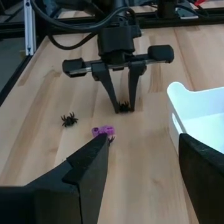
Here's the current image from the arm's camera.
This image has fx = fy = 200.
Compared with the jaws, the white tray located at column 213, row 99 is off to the right.
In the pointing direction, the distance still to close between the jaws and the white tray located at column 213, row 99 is 197 millimeters.
